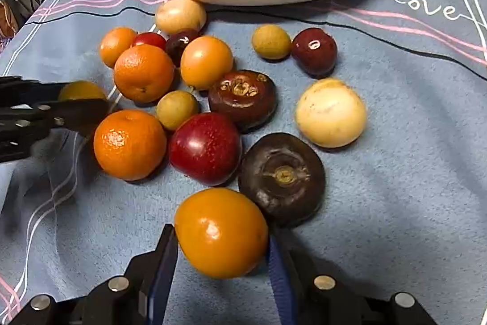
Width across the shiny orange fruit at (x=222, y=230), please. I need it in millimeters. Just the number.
35
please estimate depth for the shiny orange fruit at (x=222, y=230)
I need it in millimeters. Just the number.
100
